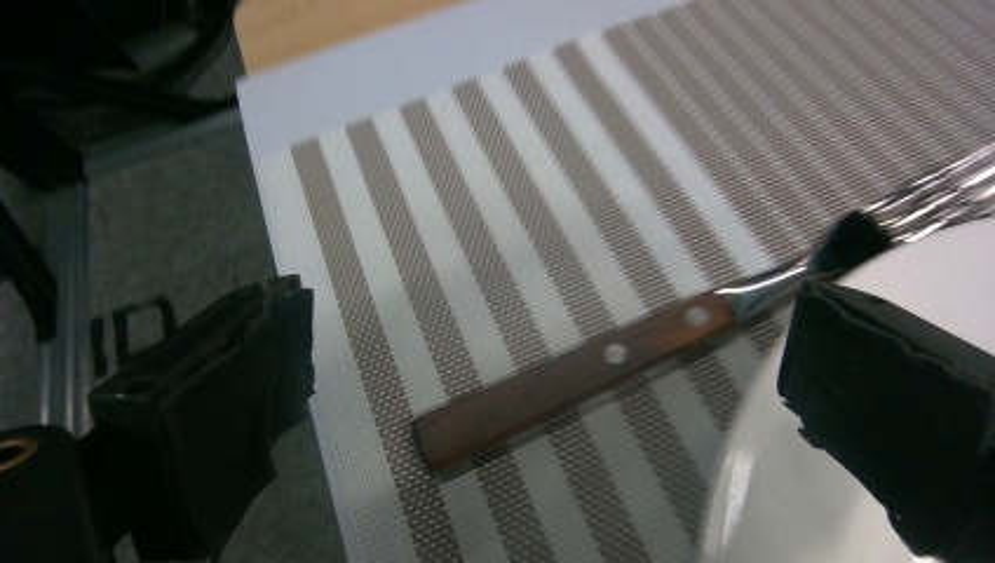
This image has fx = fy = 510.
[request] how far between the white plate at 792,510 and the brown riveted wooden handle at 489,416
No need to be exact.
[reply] About 8cm
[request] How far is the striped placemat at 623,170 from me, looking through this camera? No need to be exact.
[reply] About 18cm
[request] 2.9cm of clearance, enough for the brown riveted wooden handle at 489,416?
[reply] Yes
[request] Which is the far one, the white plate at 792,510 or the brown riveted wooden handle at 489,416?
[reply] The brown riveted wooden handle
